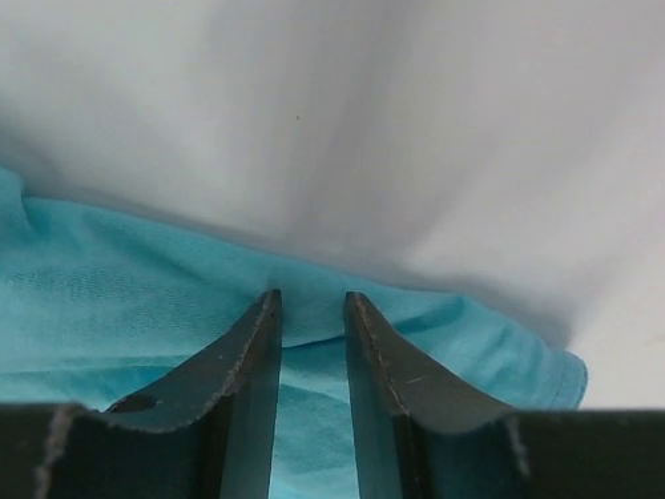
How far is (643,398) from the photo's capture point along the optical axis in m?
0.204

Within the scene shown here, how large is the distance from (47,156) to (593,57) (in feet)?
0.456

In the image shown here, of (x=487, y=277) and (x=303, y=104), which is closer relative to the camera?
(x=303, y=104)

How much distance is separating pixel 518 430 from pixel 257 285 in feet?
0.389

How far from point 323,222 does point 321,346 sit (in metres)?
0.039

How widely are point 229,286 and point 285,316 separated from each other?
1.8cm

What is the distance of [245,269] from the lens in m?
0.145

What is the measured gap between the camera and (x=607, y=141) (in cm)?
14.5

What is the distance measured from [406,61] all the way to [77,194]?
0.091 m

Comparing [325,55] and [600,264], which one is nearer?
[325,55]

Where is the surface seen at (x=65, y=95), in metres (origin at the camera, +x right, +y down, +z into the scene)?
(-0.064, -0.037, 0.123)

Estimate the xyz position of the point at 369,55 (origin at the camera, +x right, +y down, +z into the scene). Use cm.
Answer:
(0.9, -4.6, 12.7)

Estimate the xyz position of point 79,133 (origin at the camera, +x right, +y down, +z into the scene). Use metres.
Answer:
(-0.063, -0.029, 0.128)

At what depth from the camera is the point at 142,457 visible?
0.043 m

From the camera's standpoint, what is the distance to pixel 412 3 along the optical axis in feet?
0.399

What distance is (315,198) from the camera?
144 millimetres

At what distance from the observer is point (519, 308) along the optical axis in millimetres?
172

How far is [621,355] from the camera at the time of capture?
0.189 meters

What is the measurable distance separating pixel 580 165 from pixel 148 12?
0.387 ft

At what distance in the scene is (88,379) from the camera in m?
0.149

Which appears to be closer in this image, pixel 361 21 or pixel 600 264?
pixel 361 21
